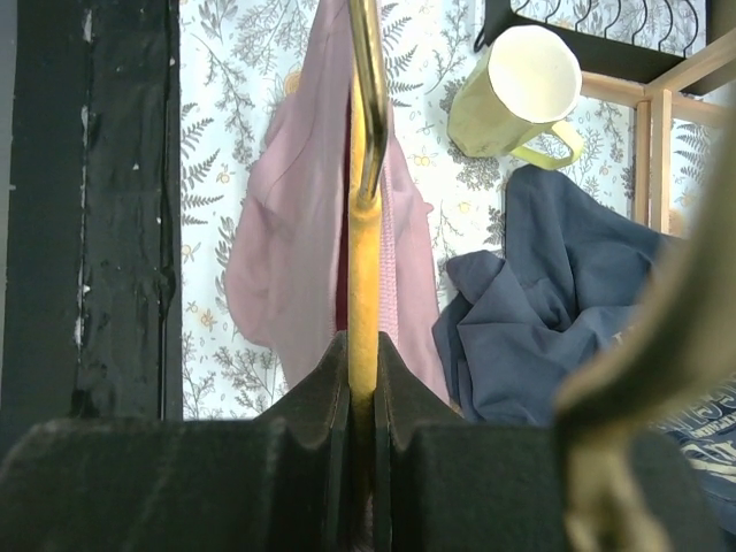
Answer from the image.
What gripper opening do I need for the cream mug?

Roughly 9.3 cm.

